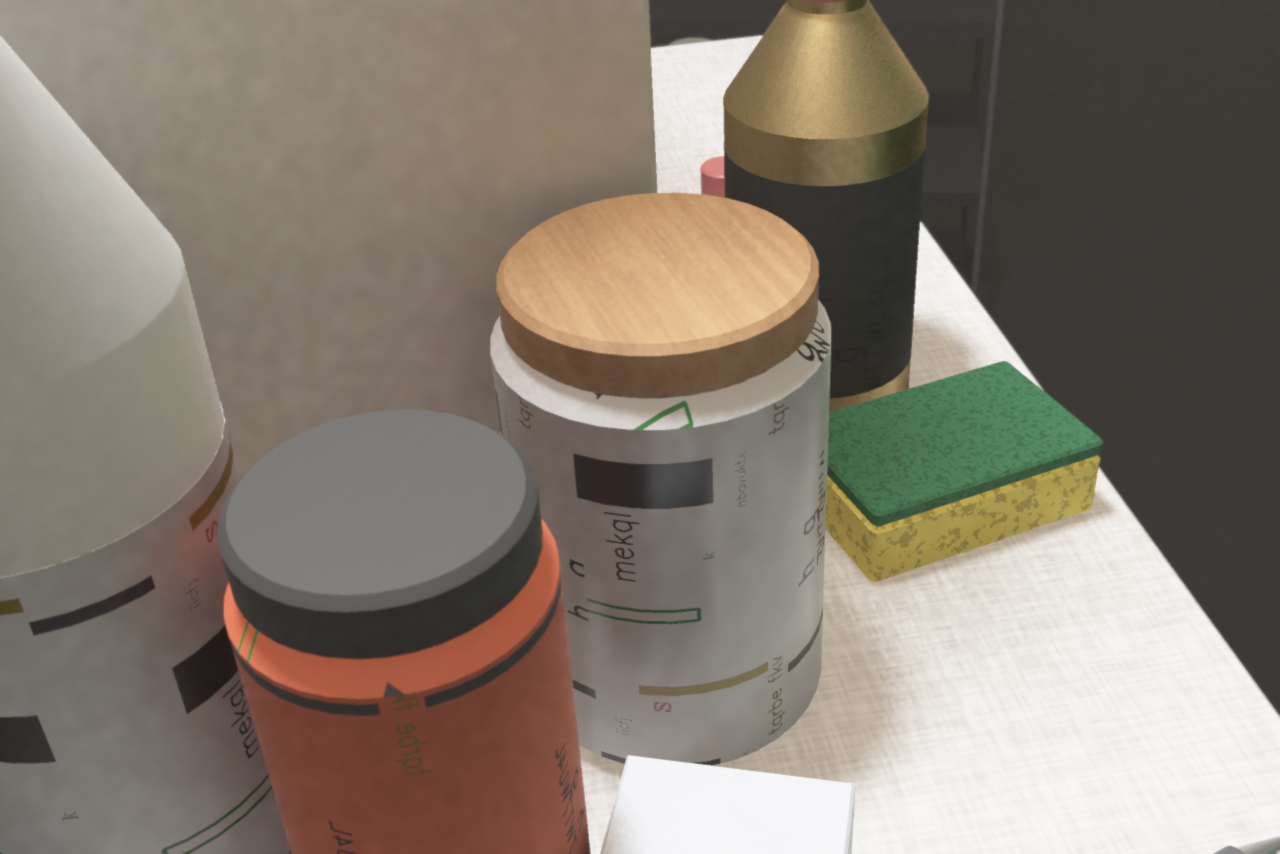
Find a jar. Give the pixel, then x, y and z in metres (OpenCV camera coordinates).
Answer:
(405, 640), at (-0.040, 0.037, 0.252)

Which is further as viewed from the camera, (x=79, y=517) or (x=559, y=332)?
(x=559, y=332)

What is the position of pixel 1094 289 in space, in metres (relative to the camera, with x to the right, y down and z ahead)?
(0.647, -0.196, 2.092)

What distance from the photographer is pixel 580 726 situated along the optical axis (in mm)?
408

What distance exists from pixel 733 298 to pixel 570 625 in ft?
0.329

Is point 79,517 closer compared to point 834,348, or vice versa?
point 79,517

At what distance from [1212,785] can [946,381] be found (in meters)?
0.166

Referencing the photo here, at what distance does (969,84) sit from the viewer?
2708 mm

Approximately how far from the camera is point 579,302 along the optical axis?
34.7cm

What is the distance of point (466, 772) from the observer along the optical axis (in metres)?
0.271

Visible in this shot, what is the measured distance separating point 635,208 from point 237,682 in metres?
0.159

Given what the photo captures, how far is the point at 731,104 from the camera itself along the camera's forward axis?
494mm

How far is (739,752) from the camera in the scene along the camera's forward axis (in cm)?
40.5

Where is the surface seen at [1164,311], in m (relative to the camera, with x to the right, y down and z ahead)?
(0.726, -0.160, 2.034)

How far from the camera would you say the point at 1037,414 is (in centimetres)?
49.1

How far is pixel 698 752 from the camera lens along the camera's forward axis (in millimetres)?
401

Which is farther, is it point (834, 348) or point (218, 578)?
point (834, 348)

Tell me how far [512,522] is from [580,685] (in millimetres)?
147
